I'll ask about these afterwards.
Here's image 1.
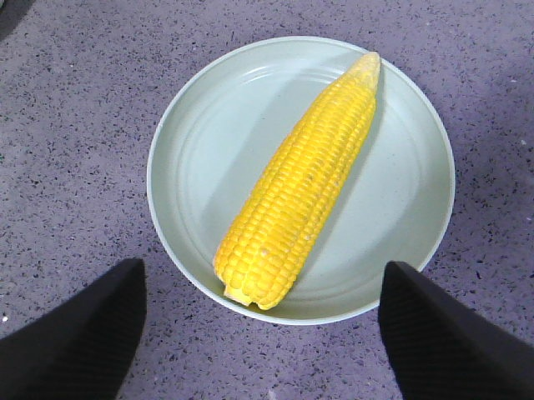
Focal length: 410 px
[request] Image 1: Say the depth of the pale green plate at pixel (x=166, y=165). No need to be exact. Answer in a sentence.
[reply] The distance from the camera to the pale green plate at pixel (x=166, y=165) is 28 centimetres.
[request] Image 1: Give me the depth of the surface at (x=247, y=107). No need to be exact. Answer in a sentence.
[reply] The camera sees the surface at (x=247, y=107) at a depth of 30 centimetres.
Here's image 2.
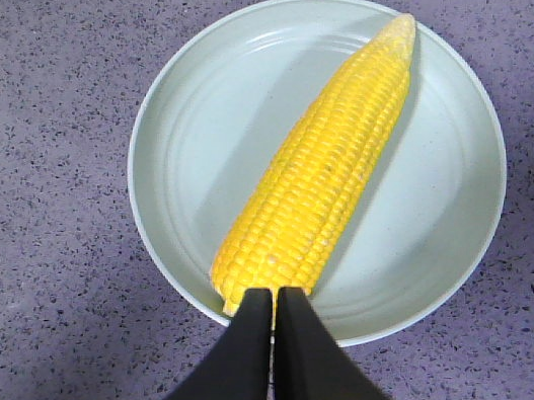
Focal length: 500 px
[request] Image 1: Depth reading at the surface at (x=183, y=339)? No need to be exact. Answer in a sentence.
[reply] In camera coordinates, the surface at (x=183, y=339) has a depth of 26 centimetres.
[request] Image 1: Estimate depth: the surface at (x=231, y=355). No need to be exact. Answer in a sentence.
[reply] The distance from the camera to the surface at (x=231, y=355) is 25 centimetres.
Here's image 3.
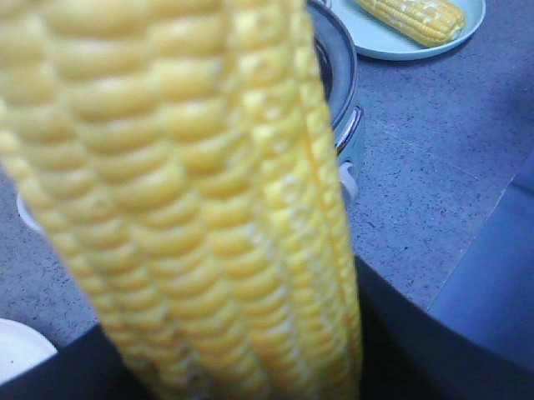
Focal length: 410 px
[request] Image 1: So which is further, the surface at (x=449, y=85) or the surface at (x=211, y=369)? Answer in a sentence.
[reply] Between the surface at (x=449, y=85) and the surface at (x=211, y=369), the greater distance from the camera belongs to the surface at (x=449, y=85).
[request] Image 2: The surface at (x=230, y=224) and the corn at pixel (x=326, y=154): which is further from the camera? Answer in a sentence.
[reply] Between the corn at pixel (x=326, y=154) and the surface at (x=230, y=224), the one that lies farther from the camera is the surface at (x=230, y=224).
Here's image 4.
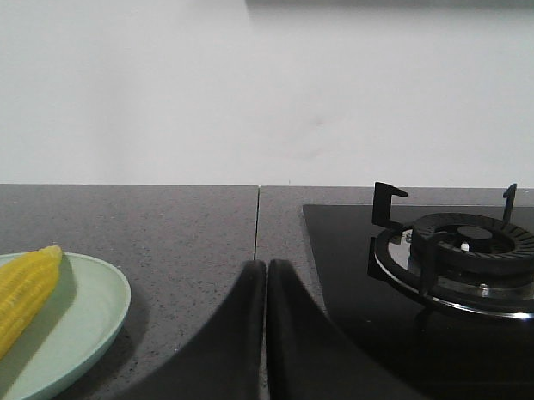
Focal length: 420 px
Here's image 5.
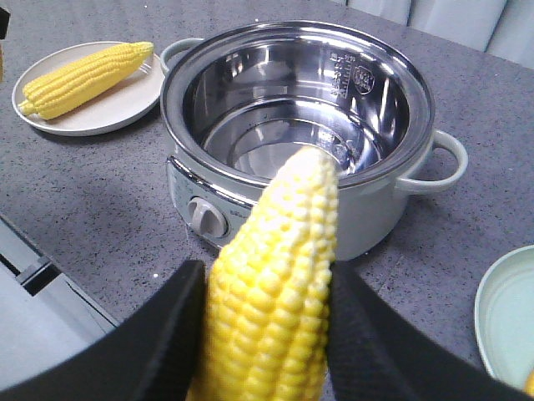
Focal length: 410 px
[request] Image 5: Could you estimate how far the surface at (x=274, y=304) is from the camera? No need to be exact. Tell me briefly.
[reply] The camera depth at the surface at (x=274, y=304) is 10 centimetres.
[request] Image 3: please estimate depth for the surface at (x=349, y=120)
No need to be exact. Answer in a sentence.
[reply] The range from the camera to the surface at (x=349, y=120) is 26 centimetres.
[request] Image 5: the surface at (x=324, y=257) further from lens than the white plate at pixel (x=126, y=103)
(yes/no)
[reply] No
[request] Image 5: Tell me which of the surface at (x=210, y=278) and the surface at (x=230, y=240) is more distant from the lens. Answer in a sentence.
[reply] Comparing how far the surface at (x=210, y=278) and the surface at (x=230, y=240) are from the camera, the farther is the surface at (x=230, y=240).
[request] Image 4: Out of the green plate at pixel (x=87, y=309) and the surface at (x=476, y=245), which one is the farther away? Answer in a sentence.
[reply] Given the green plate at pixel (x=87, y=309) and the surface at (x=476, y=245), the farther one from the lens is the surface at (x=476, y=245).
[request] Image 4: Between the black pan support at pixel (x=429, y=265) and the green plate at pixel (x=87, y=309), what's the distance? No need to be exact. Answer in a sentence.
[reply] A string stretched from the black pan support at pixel (x=429, y=265) to the green plate at pixel (x=87, y=309) would measure 28 centimetres.
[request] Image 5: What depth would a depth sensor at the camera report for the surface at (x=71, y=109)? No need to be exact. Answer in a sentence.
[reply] The surface at (x=71, y=109) appears at a camera distance of 54 centimetres.
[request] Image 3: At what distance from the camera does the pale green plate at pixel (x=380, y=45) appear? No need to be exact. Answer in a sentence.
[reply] The pale green plate at pixel (x=380, y=45) is at a depth of 49 centimetres.
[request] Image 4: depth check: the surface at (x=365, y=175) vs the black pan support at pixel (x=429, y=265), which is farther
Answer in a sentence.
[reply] Of the surface at (x=365, y=175) and the black pan support at pixel (x=429, y=265), the more distant from the viewpoint is the surface at (x=365, y=175).
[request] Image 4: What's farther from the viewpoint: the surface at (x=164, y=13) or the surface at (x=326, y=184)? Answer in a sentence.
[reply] Given the surface at (x=164, y=13) and the surface at (x=326, y=184), the farther one from the lens is the surface at (x=326, y=184).
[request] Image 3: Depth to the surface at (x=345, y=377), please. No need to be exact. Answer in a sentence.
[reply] The range from the camera to the surface at (x=345, y=377) is 9 centimetres.
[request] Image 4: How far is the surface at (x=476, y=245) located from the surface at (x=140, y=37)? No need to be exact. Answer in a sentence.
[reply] The distance from the surface at (x=476, y=245) to the surface at (x=140, y=37) is 50 centimetres.
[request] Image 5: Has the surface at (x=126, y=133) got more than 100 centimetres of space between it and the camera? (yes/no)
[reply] No
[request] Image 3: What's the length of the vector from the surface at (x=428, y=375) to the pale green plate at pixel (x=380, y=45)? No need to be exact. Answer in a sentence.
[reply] The distance from the surface at (x=428, y=375) to the pale green plate at pixel (x=380, y=45) is 48 centimetres.
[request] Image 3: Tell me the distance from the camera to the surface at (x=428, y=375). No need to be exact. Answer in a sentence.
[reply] In camera coordinates, the surface at (x=428, y=375) has a depth of 7 centimetres.
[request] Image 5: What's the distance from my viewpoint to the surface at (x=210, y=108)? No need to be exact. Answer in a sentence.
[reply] Relative to the camera, the surface at (x=210, y=108) sits at a depth of 43 centimetres.
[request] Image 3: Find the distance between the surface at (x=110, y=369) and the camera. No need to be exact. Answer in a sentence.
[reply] From where the picture was taken, the surface at (x=110, y=369) is about 7 centimetres away.
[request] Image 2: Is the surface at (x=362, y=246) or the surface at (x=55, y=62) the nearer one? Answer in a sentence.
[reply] Between the surface at (x=55, y=62) and the surface at (x=362, y=246), the nearer to the camera turns out to be the surface at (x=362, y=246).
